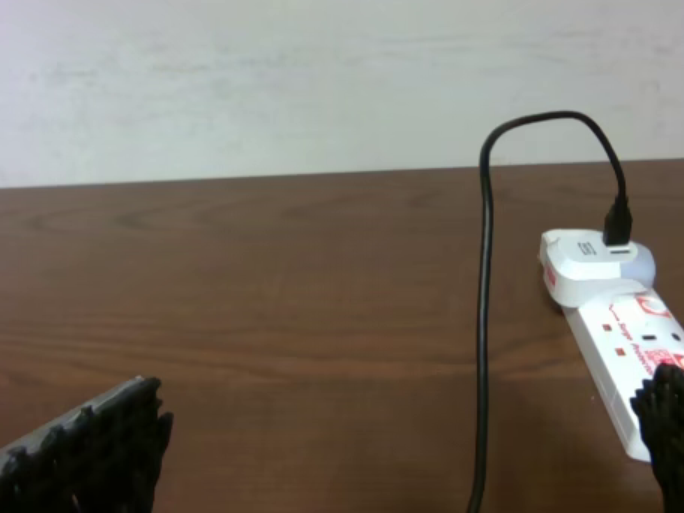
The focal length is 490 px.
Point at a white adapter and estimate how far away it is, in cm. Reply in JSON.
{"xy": [630, 338], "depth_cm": 30.3}
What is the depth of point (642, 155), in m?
0.611
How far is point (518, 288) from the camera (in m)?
0.392
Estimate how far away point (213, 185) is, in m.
0.616
